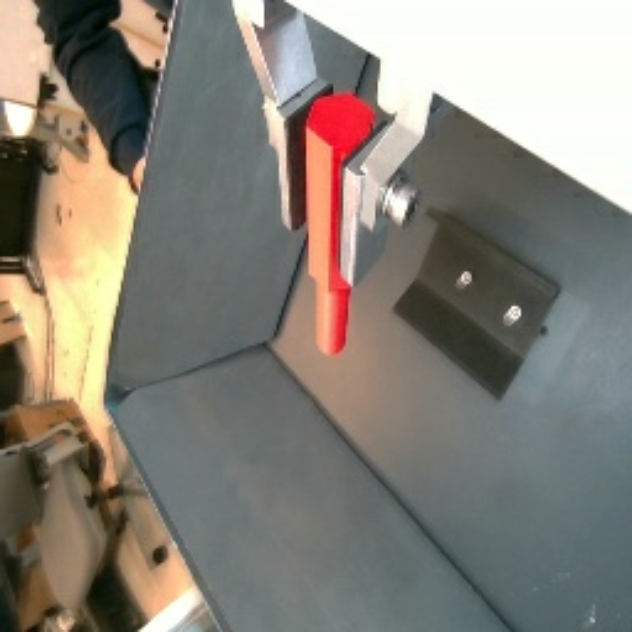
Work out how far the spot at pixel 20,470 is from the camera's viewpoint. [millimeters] That's 1718 mm.
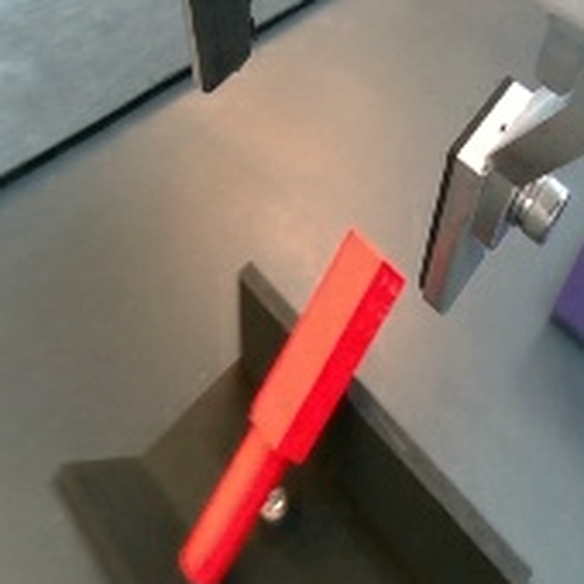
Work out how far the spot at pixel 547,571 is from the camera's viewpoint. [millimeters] That's 201 mm.
